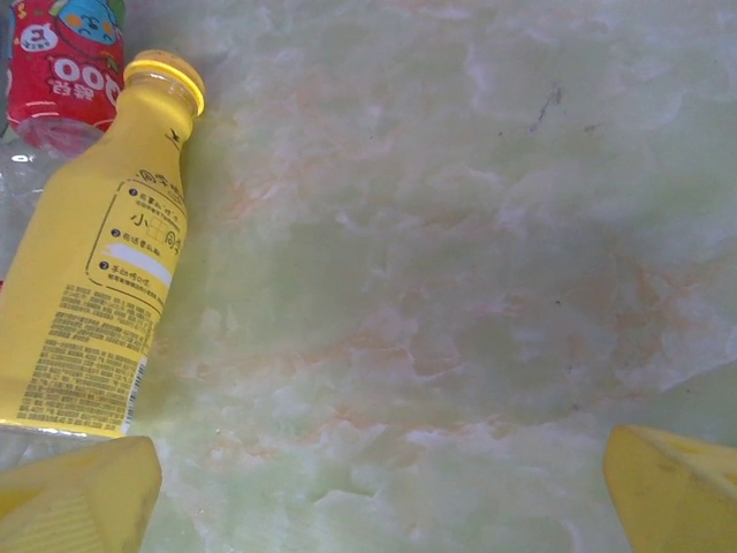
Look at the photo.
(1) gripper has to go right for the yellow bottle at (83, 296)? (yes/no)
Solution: no
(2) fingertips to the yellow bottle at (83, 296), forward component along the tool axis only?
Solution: about 9.2 cm
